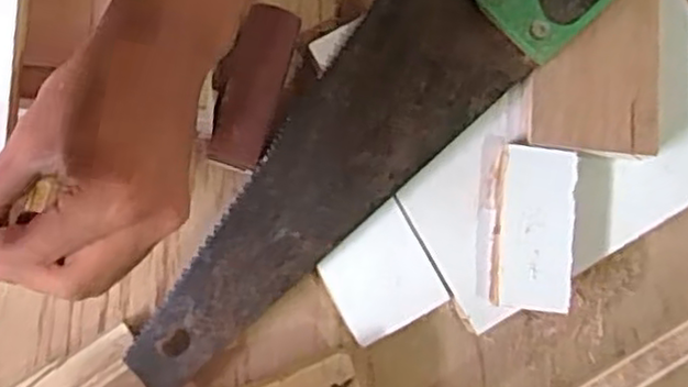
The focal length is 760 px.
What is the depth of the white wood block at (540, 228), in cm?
46.9
